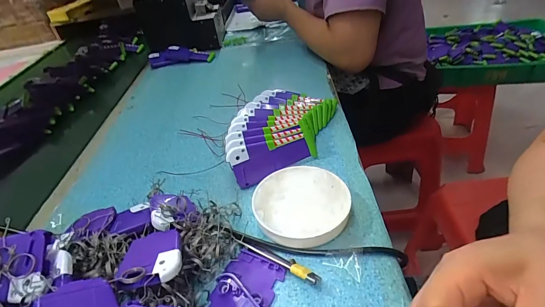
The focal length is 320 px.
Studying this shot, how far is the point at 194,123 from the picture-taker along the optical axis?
1.799ft

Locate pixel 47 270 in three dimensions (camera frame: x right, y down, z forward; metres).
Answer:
(-0.177, 0.092, 0.248)

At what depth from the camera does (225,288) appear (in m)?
0.297

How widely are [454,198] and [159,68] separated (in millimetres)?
756

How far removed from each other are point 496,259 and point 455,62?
1.062 meters

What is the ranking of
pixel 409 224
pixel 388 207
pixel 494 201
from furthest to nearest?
pixel 388 207
pixel 409 224
pixel 494 201

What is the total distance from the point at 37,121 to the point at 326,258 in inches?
23.83

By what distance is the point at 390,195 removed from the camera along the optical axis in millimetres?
1408

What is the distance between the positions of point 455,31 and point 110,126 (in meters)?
1.254

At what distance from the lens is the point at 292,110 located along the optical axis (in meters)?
0.490

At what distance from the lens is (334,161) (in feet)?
1.406

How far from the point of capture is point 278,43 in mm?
806

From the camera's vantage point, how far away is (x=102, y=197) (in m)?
0.428

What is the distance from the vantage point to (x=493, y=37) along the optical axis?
1164 mm

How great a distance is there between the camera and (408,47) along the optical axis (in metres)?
0.728

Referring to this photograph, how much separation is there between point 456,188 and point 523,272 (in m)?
0.632

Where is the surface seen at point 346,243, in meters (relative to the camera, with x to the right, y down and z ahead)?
(0.076, 0.092, 0.321)

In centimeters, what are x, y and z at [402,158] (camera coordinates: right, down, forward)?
(36.4, 1.5, 88.4)

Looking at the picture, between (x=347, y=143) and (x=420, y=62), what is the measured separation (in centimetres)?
43.2

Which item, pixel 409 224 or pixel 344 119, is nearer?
pixel 344 119

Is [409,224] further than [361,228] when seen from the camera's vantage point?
Yes

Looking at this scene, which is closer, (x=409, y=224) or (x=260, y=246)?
(x=260, y=246)

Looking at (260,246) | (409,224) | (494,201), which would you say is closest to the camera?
(260,246)
